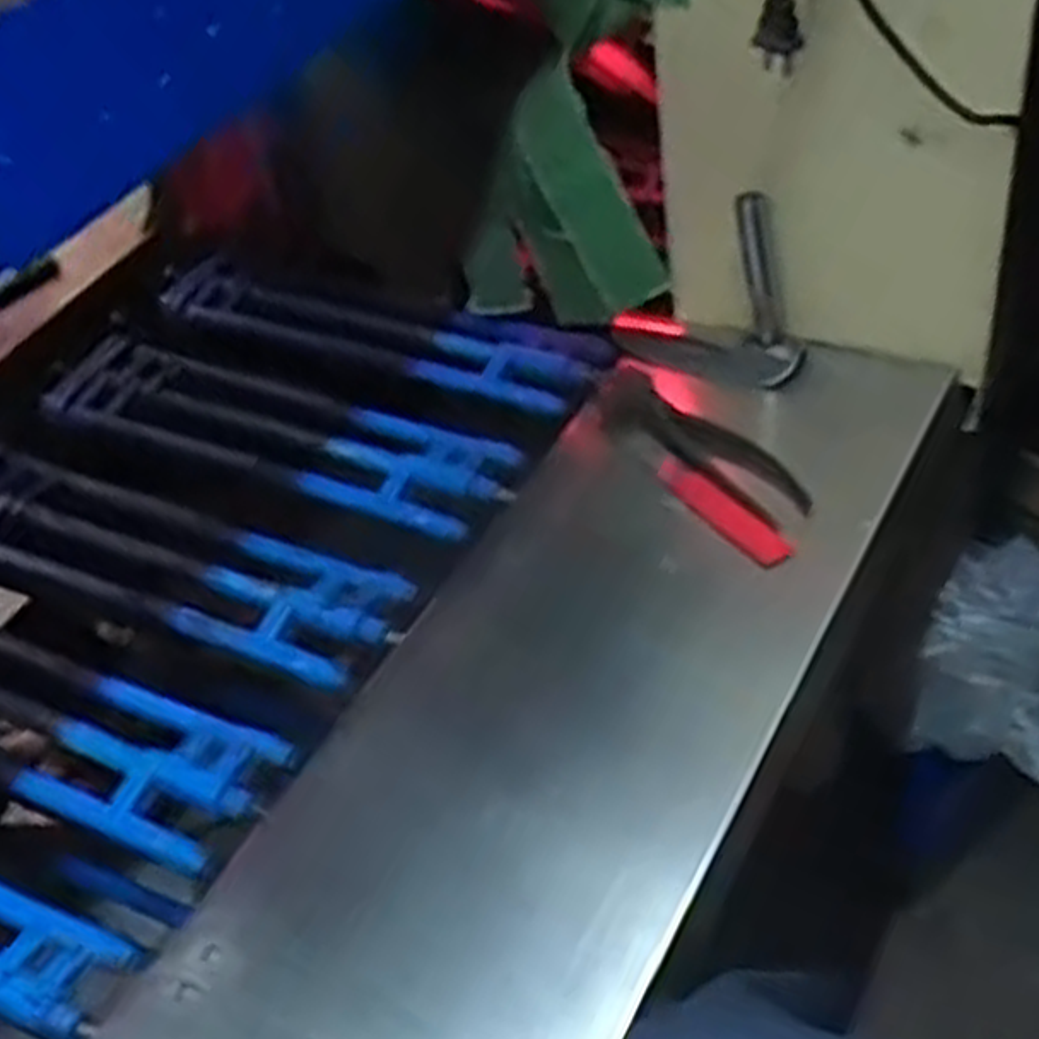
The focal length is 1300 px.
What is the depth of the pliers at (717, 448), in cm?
85.1
